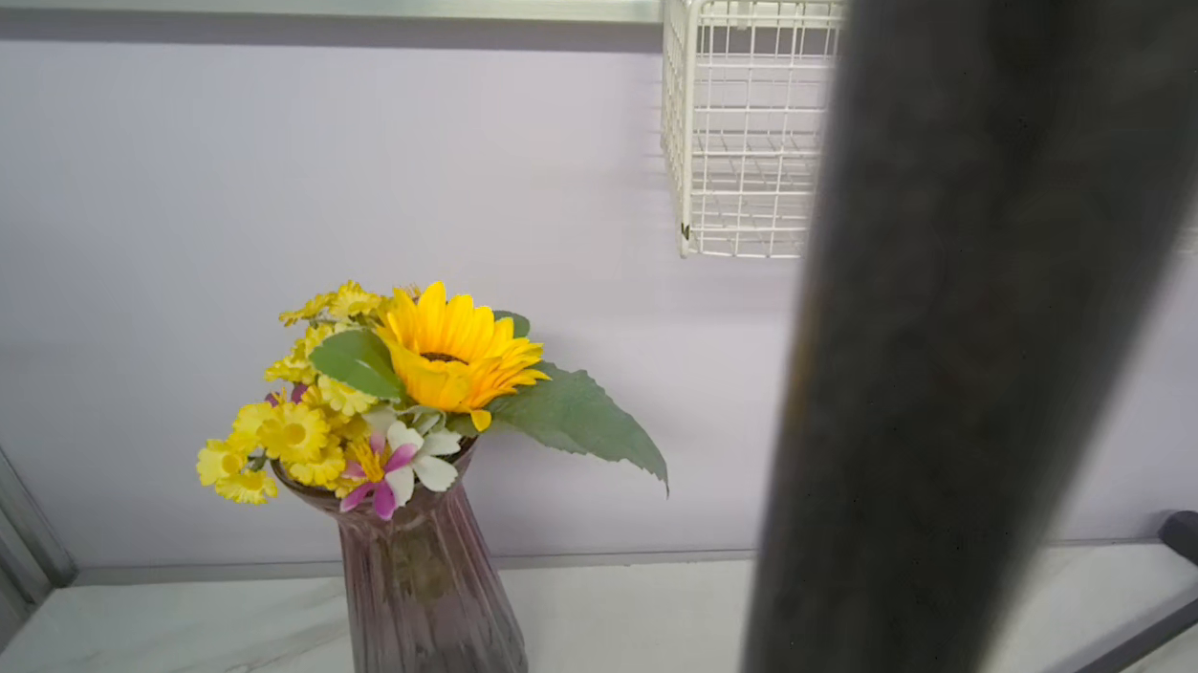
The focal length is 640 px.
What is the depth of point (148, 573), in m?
0.51
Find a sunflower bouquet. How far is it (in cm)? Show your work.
Pixel: (411, 370)
Opposite edges: (431, 490), (433, 284)
Size in pixels = √((433 - 431)² + (490 - 284)²) = 206 px
True size ≈ 8.4 cm
Depth = focal length × true size / size in pixels = 640 × 8.4 / 206 = 26.1 cm
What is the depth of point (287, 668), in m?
0.45
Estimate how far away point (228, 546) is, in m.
0.52
